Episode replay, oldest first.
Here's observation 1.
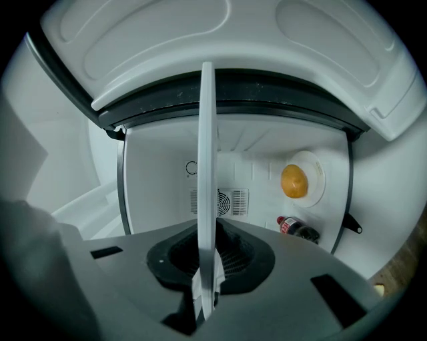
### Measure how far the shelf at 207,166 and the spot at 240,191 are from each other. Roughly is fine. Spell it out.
twenty-three centimetres

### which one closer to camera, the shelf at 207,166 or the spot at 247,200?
the shelf at 207,166

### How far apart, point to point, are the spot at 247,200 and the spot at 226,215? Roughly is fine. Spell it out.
eight centimetres

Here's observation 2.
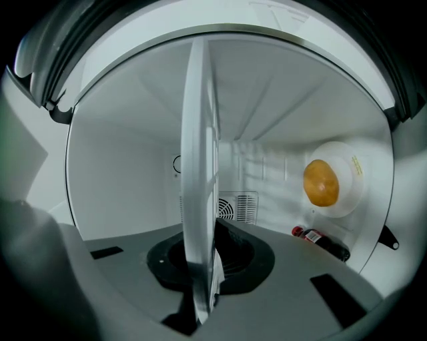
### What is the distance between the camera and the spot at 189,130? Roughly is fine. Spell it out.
five centimetres

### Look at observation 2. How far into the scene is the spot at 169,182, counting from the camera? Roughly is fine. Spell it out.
twenty-six centimetres

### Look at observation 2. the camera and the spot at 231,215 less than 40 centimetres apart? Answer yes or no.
yes

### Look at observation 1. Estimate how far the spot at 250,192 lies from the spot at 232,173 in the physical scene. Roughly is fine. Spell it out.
seven centimetres

